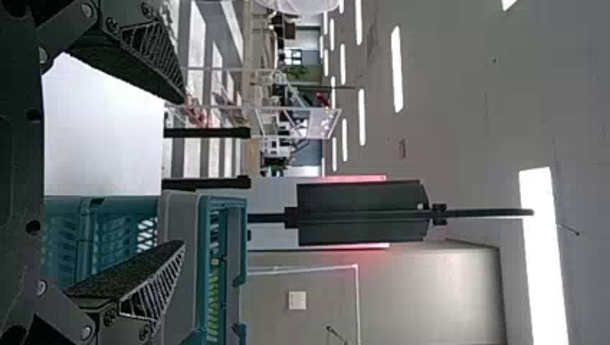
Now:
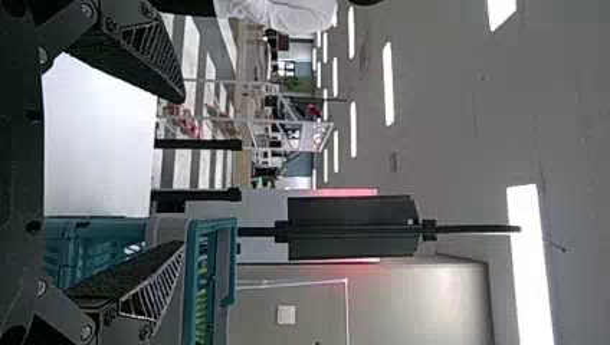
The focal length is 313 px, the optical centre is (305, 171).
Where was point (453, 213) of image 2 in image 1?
[464, 199]
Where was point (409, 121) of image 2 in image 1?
[417, 107]
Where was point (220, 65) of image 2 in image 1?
[227, 54]
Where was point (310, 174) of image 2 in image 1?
[319, 163]
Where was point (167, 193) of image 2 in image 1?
[178, 181]
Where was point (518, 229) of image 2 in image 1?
[531, 212]
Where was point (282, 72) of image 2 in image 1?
[289, 61]
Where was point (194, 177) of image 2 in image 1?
[204, 167]
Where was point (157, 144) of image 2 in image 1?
[166, 133]
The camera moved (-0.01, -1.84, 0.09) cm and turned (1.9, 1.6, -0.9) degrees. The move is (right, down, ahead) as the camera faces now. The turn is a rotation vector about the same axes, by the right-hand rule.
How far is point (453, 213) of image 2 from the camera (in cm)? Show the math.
Match in image 1: (464, 199)
Lens distortion: small
Without the rotation = (464, 199) rotated by (-1.9, -1.6, 0.9) degrees = (453, 211)
Parallax in y = 211 - 213 = -2 px, too small to triangulate
Depth: about 285.8 cm
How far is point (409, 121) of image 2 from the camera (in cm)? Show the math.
Match in image 1: (417, 107)
Lens distortion: small
Without the rotation = (417, 107) rotated by (-1.9, -1.6, 0.9) degrees = (407, 120)
Parallax in x = 407 - 409 = -2 px, too small to triangulate
Depth: about 389.6 cm
